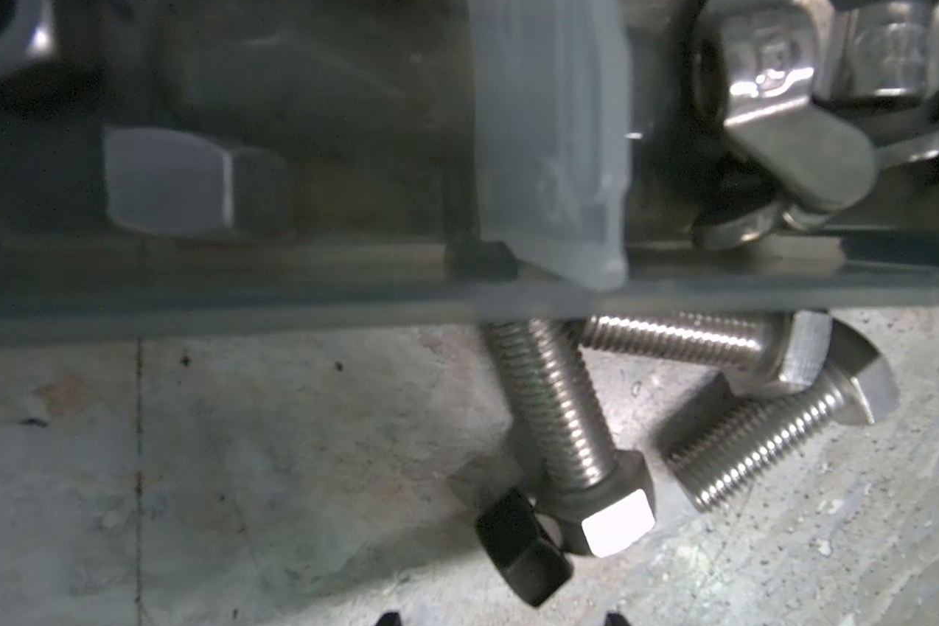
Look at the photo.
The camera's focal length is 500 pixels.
**Question:** Which way does the black nut at (524, 548) have to go in the picture to reach the silver screw at (559, 418)? Up or down?
**Answer:** up

**Question:** The gripper's maximum opening is 1 inch. Is the black nut at (524, 548) narrow enough to go between the fingers? (yes/no)
**Answer:** Yes

